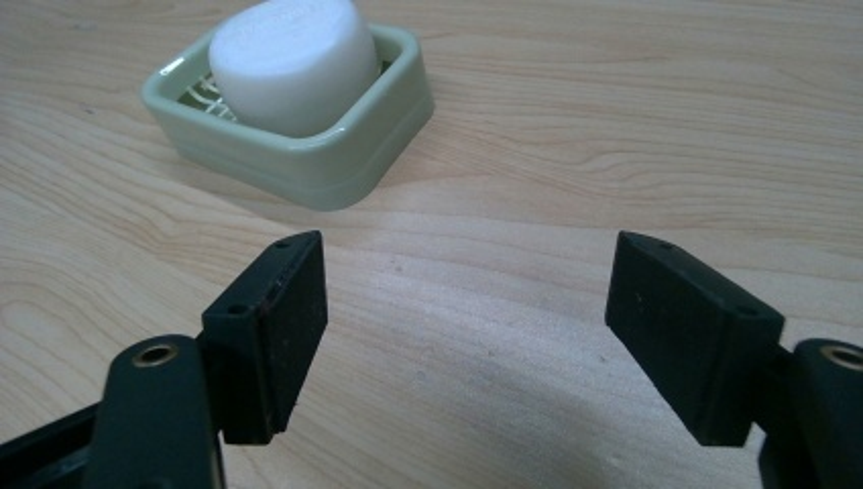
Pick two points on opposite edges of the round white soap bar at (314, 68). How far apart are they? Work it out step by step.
Physical size ≈ 6.4 cm
Opposite edges: (212, 68), (377, 68)
Size in the image = 377 - 212 = 165 px
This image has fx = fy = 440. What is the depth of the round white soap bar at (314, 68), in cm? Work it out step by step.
Depth = focal length × physical size / size in the image = 440 × 6.4 / 165 = 17.1 cm
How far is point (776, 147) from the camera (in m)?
0.168
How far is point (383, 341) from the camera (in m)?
0.148
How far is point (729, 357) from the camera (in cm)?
6.8
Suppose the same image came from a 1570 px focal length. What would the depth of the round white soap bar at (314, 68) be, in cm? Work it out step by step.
Depth = focal length × physical size / size in the image = 1570 × 6.4 / 165 = 60.9 cm
